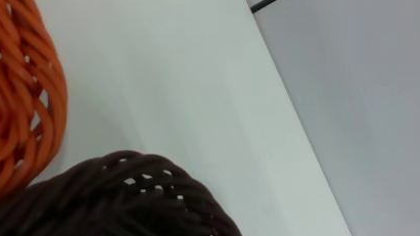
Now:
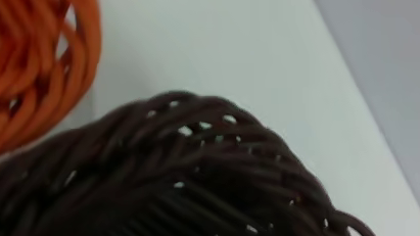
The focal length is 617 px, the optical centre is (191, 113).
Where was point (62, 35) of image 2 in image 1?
[36, 112]
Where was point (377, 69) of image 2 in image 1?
[316, 108]
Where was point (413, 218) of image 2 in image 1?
out of view
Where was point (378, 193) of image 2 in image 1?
[312, 216]
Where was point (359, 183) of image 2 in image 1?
[295, 207]
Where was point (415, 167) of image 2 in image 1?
[345, 193]
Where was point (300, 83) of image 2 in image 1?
[248, 118]
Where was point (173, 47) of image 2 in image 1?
[137, 87]
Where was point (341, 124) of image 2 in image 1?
[283, 154]
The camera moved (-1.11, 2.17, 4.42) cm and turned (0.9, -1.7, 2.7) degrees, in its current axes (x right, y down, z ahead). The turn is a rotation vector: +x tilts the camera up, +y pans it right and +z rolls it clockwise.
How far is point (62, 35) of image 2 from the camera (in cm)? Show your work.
In image 1: (36, 112)
Lens distortion: small
With the camera's turn undone = (36, 112) rotated by (-0.9, 1.7, -2.7) degrees = (56, 128)
Shift in y = 128 - 35 = 93 px
Pixels from centre = 128 - 113 = 15 px
Depth = (focal length · move down - pixels from centre · move ahead) / shift = (617 · 2.17 - 15 · 4.42) / 93 = (1338.89 - 66.3) / 93 = 1272.59 / 93 = 13.7 cm
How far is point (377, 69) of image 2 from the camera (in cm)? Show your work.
In image 1: (316, 108)
Lens distortion: small
With the camera's turn undone = (316, 108) rotated by (-0.9, 1.7, -2.7) degrees = (335, 111)
Shift in x = 335 - 377 = -42 px
Pixels from centre = 335 - 191 = 144 px
Depth = (focal length · move right - pixels from centre · move ahead) / shift = (617 · (-1.11) - 144 · 4.42) / (-42) = (-684.87 - 636.48) / (-42) = -1321.35 / (-42) = 31.5 cm
